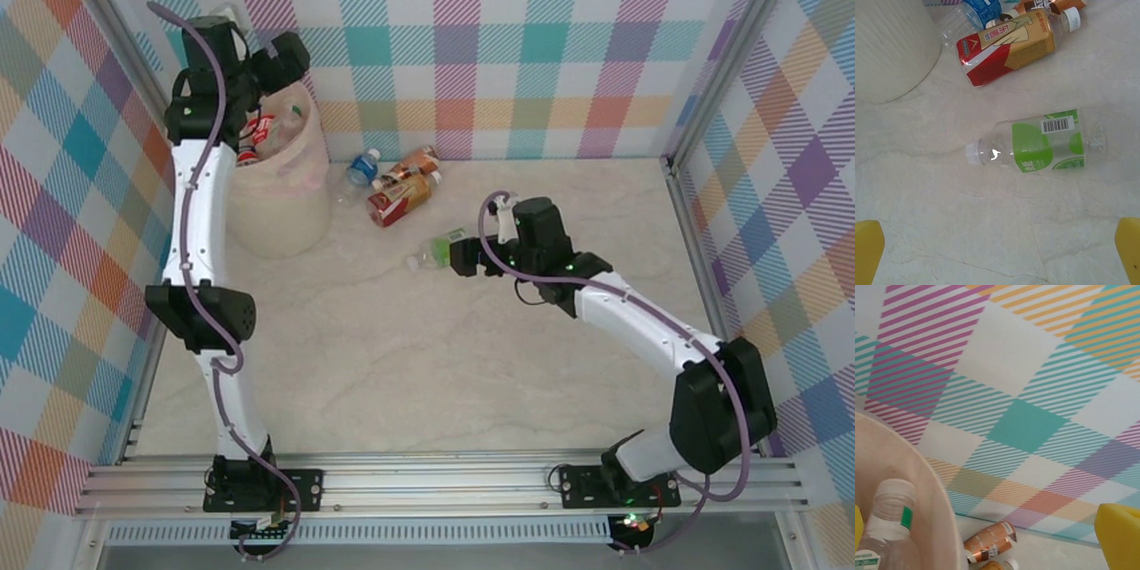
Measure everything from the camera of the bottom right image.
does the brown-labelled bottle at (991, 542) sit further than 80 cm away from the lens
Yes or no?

No.

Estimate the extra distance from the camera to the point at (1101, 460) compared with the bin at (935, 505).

19.7 cm.

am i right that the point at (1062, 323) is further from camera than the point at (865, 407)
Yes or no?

No.

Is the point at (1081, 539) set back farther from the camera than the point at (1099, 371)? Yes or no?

Yes.

